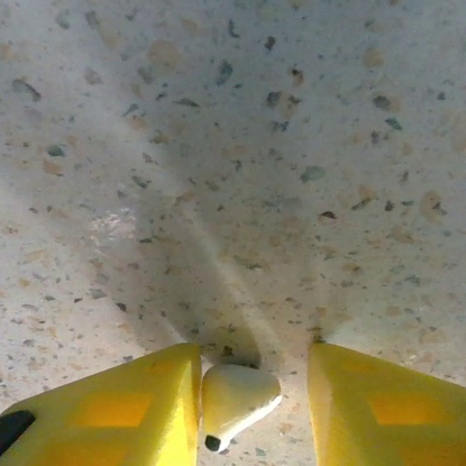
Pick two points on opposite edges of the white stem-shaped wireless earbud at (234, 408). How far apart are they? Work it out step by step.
Real size ≈ 1.5 cm
Edges: (202, 408), (274, 408)
Apparent size = 274 - 202 = 72 px
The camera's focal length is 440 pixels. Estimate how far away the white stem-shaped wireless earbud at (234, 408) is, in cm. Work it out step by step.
Distance from the camera = focal length × real size / apparent size = 440 × 1.5 / 72 = 9.2 cm
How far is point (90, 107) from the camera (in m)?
0.068
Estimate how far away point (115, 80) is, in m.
0.065
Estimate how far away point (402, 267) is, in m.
0.077
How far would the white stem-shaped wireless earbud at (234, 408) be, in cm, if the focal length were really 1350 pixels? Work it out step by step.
Distance from the camera = focal length × real size / apparent size = 1350 × 1.5 / 72 = 28.1 cm
